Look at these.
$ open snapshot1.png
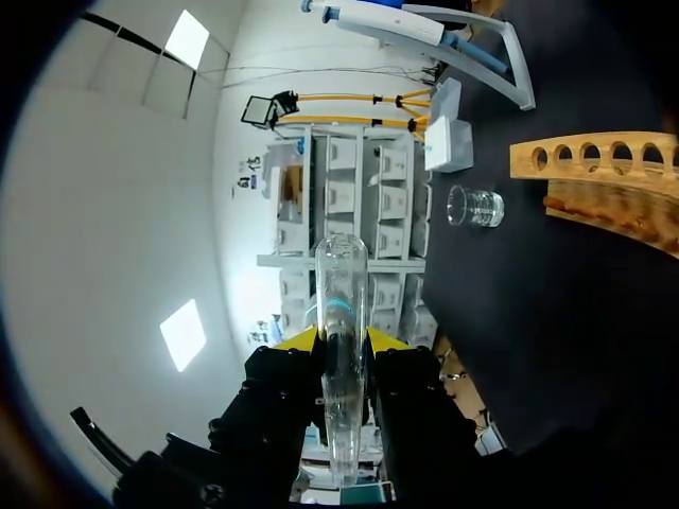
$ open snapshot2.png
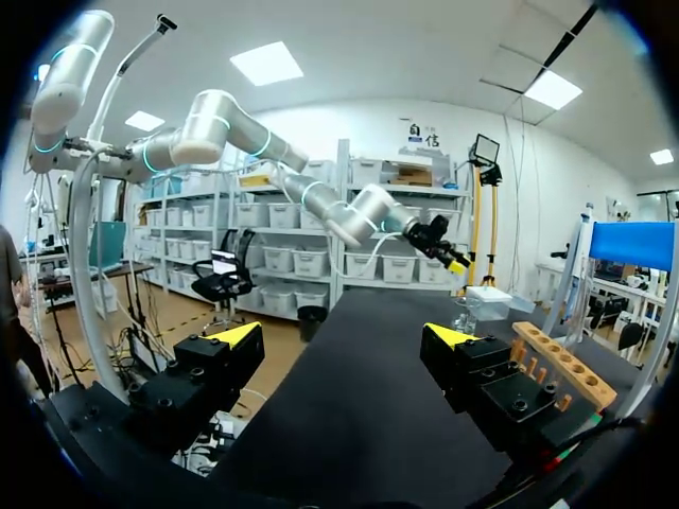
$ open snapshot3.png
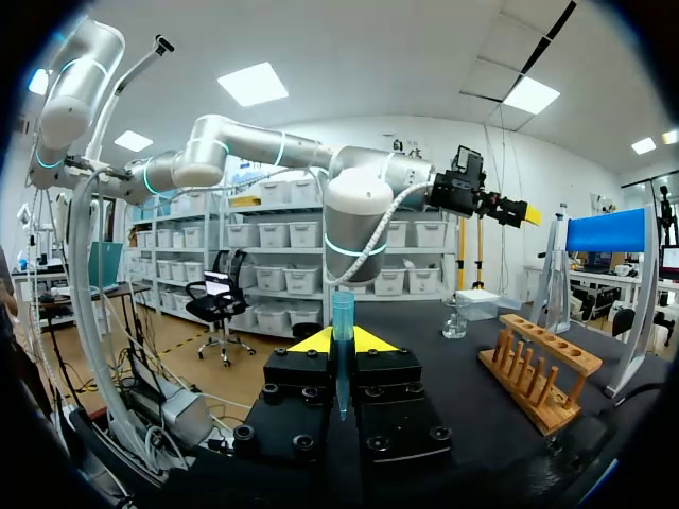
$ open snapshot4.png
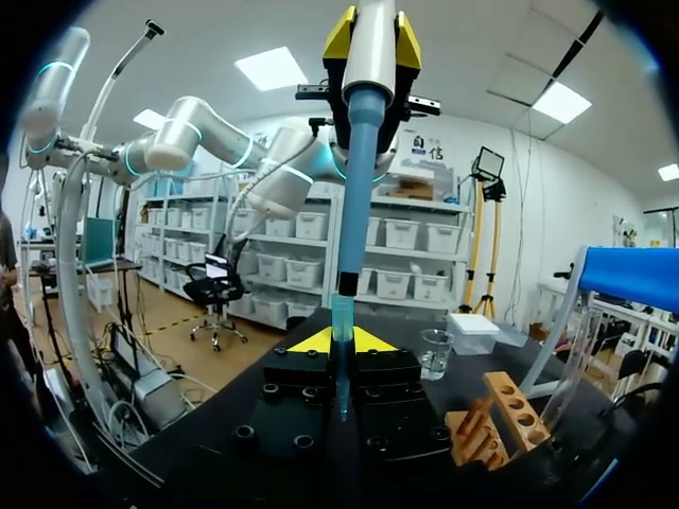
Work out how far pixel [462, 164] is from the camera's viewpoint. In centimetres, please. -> It's roughly 213 centimeters from the lens.
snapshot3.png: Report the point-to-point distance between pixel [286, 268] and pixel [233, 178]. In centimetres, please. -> Roughly 161 centimeters.
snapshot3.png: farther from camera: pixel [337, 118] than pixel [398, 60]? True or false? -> True
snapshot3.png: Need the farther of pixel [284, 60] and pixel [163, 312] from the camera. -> Pixel [163, 312] is further away.
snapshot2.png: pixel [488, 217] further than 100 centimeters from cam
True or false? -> True
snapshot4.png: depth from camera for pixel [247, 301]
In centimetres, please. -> I'd estimate 208 centimeters.
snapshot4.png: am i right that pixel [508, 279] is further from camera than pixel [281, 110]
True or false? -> False
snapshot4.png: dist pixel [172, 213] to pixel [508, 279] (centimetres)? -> 429 centimeters
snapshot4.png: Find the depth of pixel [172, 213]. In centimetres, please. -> It's about 239 centimeters away.
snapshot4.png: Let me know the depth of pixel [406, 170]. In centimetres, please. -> Depth: 185 centimeters.
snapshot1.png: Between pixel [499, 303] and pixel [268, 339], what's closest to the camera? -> Pixel [499, 303], I think.
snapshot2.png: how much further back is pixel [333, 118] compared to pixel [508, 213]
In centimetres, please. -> I'd say 33 centimeters.
